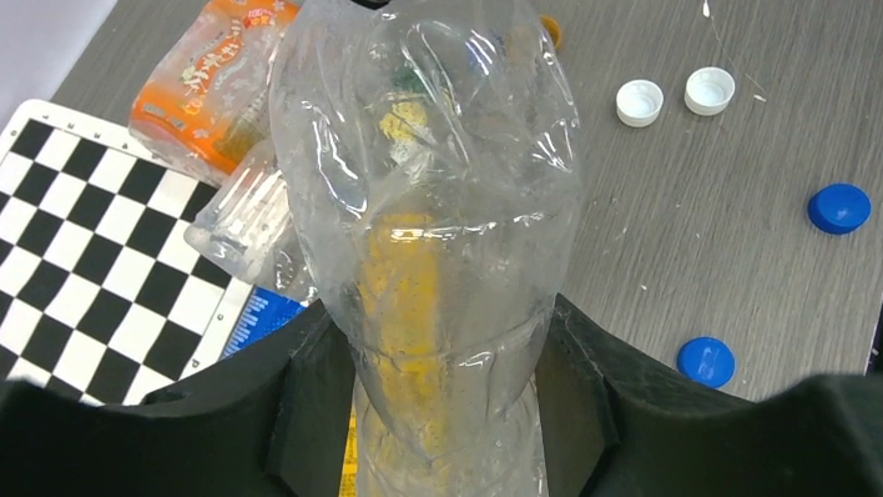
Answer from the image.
**Tell me if the cap located at (839, 205) would slide into a 1 cm opening without touching the sides. Answer in JSON.**
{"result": false}

**Could you estimate how far the bottle located at (201, 110) is from the camera? Give it in cm. Answer in JSON.**
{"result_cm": 39.0}

**Measure how far the cap located at (839, 205) and the bottle located at (201, 110) are from each other. Give it in cm. Answer in JSON.**
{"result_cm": 42.9}

